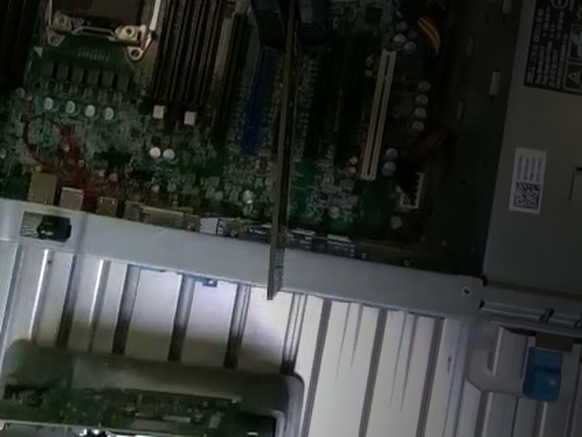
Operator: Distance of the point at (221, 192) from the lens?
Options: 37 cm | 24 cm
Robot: 37 cm
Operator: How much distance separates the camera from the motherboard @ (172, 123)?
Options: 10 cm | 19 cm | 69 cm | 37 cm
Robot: 37 cm
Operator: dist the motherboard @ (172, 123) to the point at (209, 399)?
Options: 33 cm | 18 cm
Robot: 18 cm
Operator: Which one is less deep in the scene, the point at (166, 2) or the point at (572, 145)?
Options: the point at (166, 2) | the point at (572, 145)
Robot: the point at (572, 145)
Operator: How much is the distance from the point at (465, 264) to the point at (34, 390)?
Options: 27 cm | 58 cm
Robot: 27 cm
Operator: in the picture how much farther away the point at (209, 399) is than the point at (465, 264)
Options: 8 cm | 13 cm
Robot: 13 cm
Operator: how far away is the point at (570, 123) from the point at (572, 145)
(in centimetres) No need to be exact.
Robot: 1 cm
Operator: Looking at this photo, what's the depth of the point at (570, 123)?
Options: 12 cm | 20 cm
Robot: 20 cm
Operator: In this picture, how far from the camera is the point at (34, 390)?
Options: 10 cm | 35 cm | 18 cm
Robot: 35 cm
